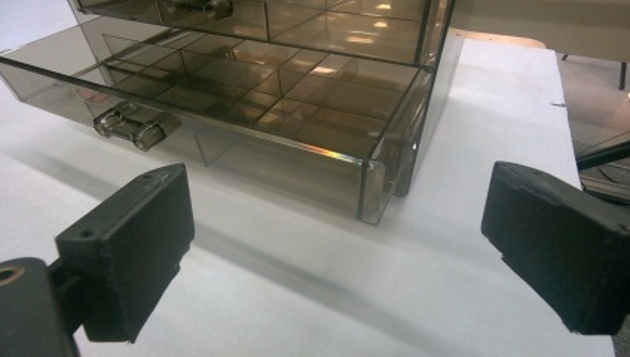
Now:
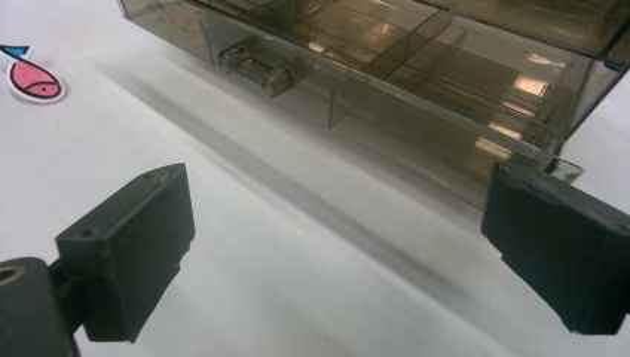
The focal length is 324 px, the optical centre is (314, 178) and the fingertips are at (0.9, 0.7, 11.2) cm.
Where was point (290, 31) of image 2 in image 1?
[181, 86]
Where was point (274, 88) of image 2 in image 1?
[143, 143]
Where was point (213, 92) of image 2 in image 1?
[121, 154]
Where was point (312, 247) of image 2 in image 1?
[211, 281]
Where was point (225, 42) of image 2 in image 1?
[103, 108]
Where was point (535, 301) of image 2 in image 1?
[423, 288]
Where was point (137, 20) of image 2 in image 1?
[31, 101]
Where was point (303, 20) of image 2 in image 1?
[195, 72]
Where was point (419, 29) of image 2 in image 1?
[286, 65]
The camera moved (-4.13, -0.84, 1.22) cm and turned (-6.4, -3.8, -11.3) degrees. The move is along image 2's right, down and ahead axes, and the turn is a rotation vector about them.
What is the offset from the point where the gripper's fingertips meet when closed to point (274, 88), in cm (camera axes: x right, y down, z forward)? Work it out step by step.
Match in image 1: (143, 143)
Lens distortion: small
Without the rotation = (143, 143) rotated by (6.4, 3.8, 11.3) degrees = (179, 77)
Parallax in x = 179 - 274 = -95 px
Pixels from centre = 179 - 314 = -135 px
Depth = (focal length · move right - pixels from centre · move ahead) / parallax = (324 · (-4.13) - (-135) · 1.22) / (-95) = (-1338.12 - (-164.7)) / (-95) = -1173.42 / (-95) = 12.4 cm
Right of the camera = (x - centre x) · depth / focal length = (274 - 314) · 12.4 / 324 = -1.5 cm
Down from the camera = (y - centre y) · depth / focal length = (88 - 178) · 12.4 / 324 = -3.4 cm
Offset = (right, down, depth) - fingertips = (-1.5, -3.4, 12.4) - (0.9, 0.7, 11.2) = (-2.4, -4.1, 1.2) cm
Is that point where the fingertips would close? no
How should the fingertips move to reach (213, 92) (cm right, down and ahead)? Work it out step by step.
Match in image 1: (121, 154)
Lens distortion: small
Without the rotation = (121, 154) rotated by (6.4, 3.8, 11.3) degrees = (157, 84)
Parallax in x = 157 - 213 = -56 px
Pixels from centre = 157 - 314 = -157 px
Depth = (focal length · move right - pixels from centre · move ahead) / parallax = (324 · (-4.13) - (-157) · 1.22) / (-56) = (-1338.12 - (-191.54)) / (-56) = -1146.58 / (-56) = 20.5 cm
Right of the camera = (x - centre x) · depth / focal length = (213 - 314) · 20.5 / 324 = -6.4 cm
Down from the camera = (y - centre y) · depth / focal length = (92 - 178) · 20.5 / 324 = -5.4 cm
Offset = (right, down, depth) - fingertips = (-6.4, -5.4, 20.5) - (0.9, 0.7, 11.2) = (-7.3, -6.1, 9.3) cm
Is that point where the fingertips would close? no
